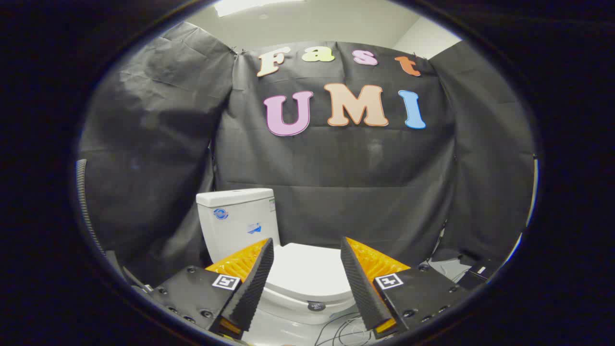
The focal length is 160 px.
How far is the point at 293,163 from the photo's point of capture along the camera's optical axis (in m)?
0.865

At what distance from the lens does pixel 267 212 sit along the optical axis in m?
0.638

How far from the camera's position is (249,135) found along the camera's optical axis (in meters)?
0.881

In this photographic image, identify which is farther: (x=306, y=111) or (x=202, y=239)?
(x=306, y=111)

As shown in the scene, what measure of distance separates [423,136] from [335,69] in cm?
71.2

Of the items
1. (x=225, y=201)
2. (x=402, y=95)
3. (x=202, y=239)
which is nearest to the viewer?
(x=225, y=201)

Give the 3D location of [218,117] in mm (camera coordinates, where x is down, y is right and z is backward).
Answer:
(-467, -612, -837)

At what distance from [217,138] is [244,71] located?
2.002 feet

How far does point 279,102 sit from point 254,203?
0.688m

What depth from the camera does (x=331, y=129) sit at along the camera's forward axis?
31.41 inches

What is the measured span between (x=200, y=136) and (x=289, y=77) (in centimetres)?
67.5

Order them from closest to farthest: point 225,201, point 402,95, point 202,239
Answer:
point 225,201, point 202,239, point 402,95

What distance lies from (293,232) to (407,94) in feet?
3.960

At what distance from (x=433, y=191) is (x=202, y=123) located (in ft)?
4.741

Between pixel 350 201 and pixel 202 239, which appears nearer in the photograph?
pixel 202 239

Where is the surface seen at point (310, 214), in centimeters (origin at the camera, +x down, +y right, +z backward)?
(22.7, -0.1, -86.7)

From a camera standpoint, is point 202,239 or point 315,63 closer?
point 202,239

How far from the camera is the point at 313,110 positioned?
2.607 ft

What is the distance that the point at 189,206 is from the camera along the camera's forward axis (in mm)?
629

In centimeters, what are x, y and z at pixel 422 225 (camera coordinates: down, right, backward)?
(32.4, 68.7, -75.6)

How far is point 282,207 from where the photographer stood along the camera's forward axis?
88.9cm

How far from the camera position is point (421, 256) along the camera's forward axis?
76.1 centimetres

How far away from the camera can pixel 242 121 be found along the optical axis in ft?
2.875
